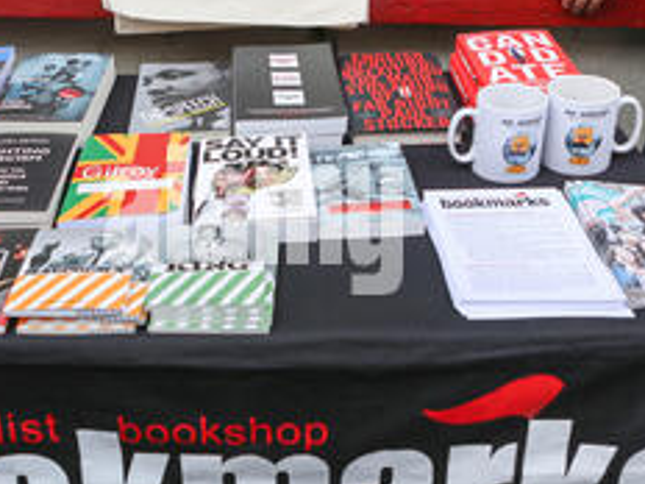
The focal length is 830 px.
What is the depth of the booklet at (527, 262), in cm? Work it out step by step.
Opposite edges: (424, 193), (632, 317)
Physical span ~ 28.4 cm
Apparent span = sqrt((632 - 424)**2 + (317 - 193)**2) = 242 px
Depth = focal length * physical span / apparent span = 830 * 28.4 / 242 = 97.4 cm
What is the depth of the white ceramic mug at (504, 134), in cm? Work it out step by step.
Opposite edges: (447, 132), (545, 132)
Physical span ~ 13.2 cm
Apparent span = 545 - 447 = 98 px
Depth = focal length * physical span / apparent span = 830 * 13.2 / 98 = 111.8 cm
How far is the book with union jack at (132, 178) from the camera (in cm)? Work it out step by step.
Opposite edges: (66, 186), (187, 186)
Physical span ~ 16.0 cm
Apparent span = 187 - 66 = 121 px
Depth = focal length * physical span / apparent span = 830 * 16.0 / 121 = 109.8 cm
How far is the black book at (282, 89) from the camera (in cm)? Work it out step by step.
Opposite edges: (230, 95), (344, 95)
Physical span ~ 17.2 cm
Apparent span = 344 - 230 = 114 px
Depth = focal length * physical span / apparent span = 830 * 17.2 / 114 = 125.2 cm
